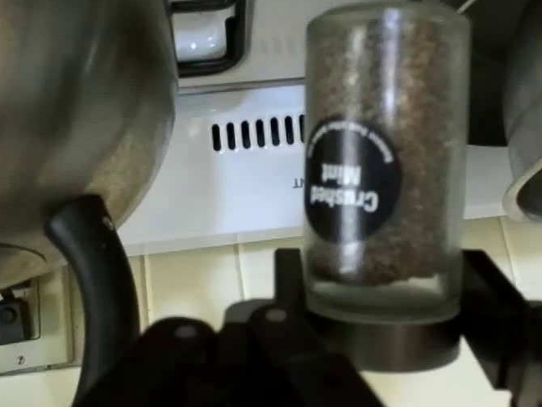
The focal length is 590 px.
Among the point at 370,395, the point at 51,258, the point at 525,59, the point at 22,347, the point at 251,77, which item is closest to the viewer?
the point at 370,395

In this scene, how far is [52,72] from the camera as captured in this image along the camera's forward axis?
0.610 ft

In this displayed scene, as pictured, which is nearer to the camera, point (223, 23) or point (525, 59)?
point (525, 59)

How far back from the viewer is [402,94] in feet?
0.438

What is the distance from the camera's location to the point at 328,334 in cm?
14.0

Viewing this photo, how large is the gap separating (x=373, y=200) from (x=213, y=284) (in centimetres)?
39.3

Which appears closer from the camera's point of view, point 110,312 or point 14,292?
point 110,312

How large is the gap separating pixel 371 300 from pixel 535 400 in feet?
0.134

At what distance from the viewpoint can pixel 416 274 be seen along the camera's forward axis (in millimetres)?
136

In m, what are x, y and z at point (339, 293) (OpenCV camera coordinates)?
(0.016, 0.021, 0.140)

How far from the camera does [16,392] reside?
0.470 meters

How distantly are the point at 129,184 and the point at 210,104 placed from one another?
22.1 cm

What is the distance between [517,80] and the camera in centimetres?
26.7

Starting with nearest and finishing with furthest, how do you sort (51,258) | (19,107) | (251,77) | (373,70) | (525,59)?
(373,70)
(19,107)
(51,258)
(525,59)
(251,77)

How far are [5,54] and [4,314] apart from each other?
0.351 metres

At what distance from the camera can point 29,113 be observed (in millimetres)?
183

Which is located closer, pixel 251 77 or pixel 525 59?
pixel 525 59

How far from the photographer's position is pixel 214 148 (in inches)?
17.07

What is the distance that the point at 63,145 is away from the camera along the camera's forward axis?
0.633ft

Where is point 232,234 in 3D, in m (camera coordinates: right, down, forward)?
(-0.029, 0.023, 0.441)

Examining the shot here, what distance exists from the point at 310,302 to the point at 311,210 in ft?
0.074

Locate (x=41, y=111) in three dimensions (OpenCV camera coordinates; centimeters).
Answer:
(-7.2, -2.9, 18.5)

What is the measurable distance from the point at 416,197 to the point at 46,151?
0.119m
